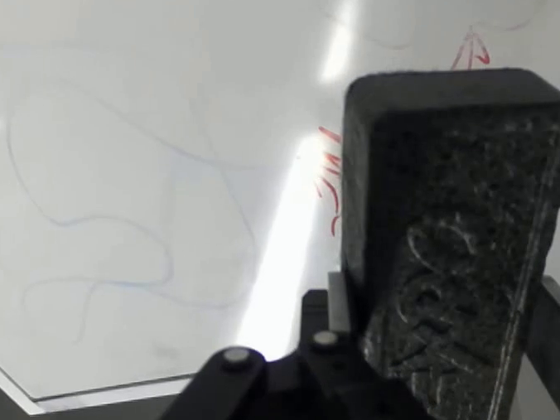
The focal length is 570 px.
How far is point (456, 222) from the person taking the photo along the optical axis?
5.08 inches

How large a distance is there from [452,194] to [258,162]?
220 mm

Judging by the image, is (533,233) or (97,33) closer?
(533,233)

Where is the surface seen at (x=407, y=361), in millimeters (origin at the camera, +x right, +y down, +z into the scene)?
(34, 40, 146)

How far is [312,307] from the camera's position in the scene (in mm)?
146

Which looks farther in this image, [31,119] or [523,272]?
[31,119]

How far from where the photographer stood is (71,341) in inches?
18.48

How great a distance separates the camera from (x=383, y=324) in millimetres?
141

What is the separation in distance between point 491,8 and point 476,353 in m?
0.188

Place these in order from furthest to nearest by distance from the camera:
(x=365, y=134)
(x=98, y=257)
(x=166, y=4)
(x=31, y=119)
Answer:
(x=98, y=257) → (x=31, y=119) → (x=166, y=4) → (x=365, y=134)

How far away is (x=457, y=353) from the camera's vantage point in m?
0.145

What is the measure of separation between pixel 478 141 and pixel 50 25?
0.263 metres

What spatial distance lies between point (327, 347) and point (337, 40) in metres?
0.205

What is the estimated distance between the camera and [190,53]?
1.007 feet

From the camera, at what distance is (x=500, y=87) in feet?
0.424

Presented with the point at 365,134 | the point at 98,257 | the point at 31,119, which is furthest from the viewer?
the point at 98,257

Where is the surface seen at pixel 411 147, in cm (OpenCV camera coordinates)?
(2.9, -1.3, 12.1)

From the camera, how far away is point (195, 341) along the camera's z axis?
44.7cm

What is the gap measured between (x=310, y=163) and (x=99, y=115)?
0.124 m

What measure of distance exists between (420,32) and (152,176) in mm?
180

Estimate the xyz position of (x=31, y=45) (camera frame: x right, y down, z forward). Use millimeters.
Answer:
(-131, -87, 320)

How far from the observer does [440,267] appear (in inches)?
5.29

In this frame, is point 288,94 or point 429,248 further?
point 288,94
